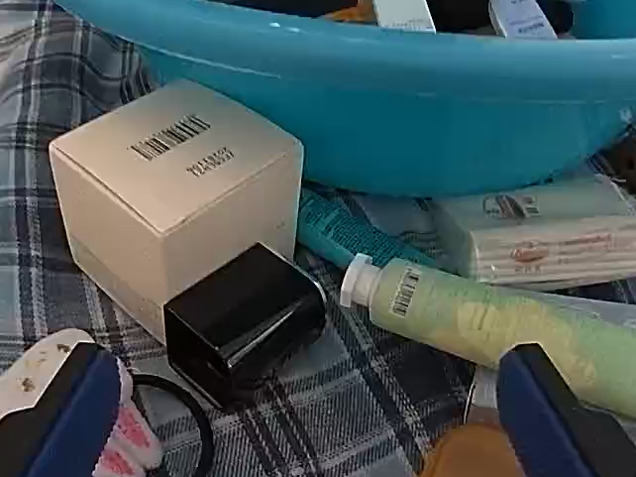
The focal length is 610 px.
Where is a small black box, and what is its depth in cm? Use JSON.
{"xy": [247, 323], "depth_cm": 16.7}
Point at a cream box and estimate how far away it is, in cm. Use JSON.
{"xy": [174, 182], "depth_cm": 16.9}
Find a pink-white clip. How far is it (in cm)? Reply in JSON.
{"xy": [128, 447], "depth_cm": 15.4}
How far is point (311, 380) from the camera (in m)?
0.19
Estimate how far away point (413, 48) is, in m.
0.14
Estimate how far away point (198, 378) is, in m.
0.17
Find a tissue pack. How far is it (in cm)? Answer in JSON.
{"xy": [554, 230], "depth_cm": 19.0}
